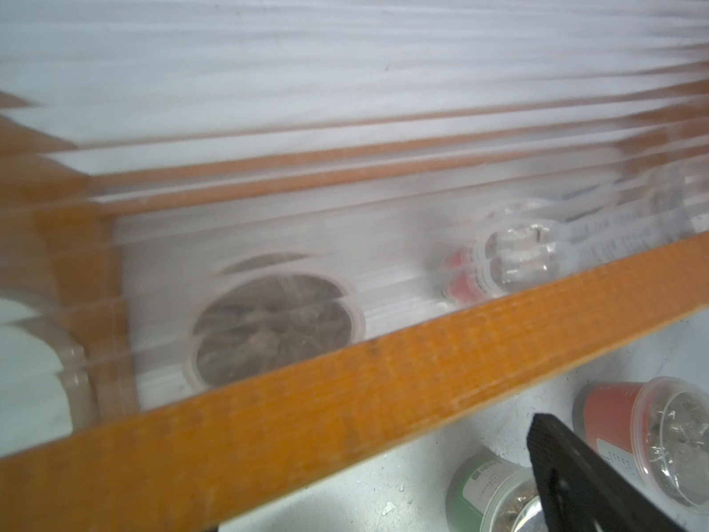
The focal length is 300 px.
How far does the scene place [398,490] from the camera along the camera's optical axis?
0.676 feet

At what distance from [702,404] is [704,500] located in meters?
0.057

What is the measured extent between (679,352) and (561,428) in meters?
0.343

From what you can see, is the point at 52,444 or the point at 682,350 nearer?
the point at 52,444

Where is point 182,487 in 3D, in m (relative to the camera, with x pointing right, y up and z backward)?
(-0.037, -0.045, -0.065)

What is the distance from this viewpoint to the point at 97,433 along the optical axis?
0.213 ft

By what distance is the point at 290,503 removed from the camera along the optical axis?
18.8 cm

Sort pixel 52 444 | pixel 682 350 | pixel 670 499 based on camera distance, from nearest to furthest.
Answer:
pixel 52 444 < pixel 670 499 < pixel 682 350

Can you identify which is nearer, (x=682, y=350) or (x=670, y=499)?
(x=670, y=499)

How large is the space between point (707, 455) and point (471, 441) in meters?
0.154

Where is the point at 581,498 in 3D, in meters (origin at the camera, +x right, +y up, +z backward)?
(0.055, -0.053, -0.071)

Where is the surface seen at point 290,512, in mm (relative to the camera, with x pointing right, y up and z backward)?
(-40, -145, -188)

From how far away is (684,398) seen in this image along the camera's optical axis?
206mm

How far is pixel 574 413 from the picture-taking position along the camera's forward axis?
25.0 cm

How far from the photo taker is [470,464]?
215 mm

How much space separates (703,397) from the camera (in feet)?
0.689

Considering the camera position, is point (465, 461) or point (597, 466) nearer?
point (597, 466)

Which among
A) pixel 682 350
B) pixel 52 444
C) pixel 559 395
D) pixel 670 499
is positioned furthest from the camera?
pixel 682 350

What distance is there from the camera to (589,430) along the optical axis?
0.234 meters

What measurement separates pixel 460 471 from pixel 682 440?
0.487 feet

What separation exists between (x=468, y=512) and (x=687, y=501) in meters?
0.147

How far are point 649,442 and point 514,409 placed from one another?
0.260 ft

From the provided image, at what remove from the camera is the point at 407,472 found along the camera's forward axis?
21.0 centimetres
